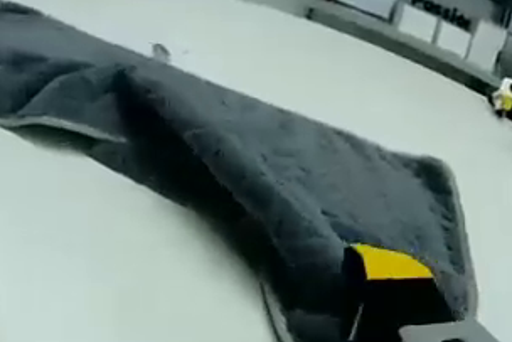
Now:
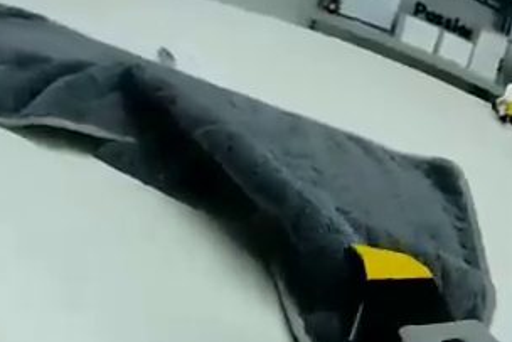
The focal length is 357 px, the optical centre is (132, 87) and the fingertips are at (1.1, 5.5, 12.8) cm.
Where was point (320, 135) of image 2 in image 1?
[311, 133]
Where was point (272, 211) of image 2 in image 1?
[257, 216]
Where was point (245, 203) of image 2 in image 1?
[233, 206]
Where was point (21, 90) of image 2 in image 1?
[17, 92]
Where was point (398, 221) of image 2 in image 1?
[384, 221]
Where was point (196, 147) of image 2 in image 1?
[186, 149]
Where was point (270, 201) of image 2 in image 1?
[256, 205]
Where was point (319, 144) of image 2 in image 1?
[308, 142]
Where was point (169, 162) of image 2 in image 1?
[160, 163]
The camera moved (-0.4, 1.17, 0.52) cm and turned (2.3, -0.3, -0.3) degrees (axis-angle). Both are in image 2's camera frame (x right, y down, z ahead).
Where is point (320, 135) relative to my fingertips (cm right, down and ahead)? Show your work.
Match in image 1: (311, 133)
Lens distortion: too large to triangulate
Depth by eye ≈ 30.5 cm
Right of the camera ≈ 17.9 cm
Down from the camera ≈ 4.6 cm
From the fingertips = (right, down, depth) − fingertips = (17.9, 4.6, 30.5) − (1.1, 5.5, 12.8) = (16.8, -0.9, 17.7) cm
Is that point where the fingertips would close? no
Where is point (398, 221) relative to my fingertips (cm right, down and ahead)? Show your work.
Match in image 1: (384, 221)
Lens distortion: too large to triangulate
Depth by eye ≈ 18.7 cm
Right of the camera ≈ 18.7 cm
Down from the camera ≈ 9.5 cm
From the fingertips = (right, down, depth) − fingertips = (18.7, 9.5, 18.7) − (1.1, 5.5, 12.8) = (17.6, 4.0, 5.9) cm
Is that point where the fingertips would close? no
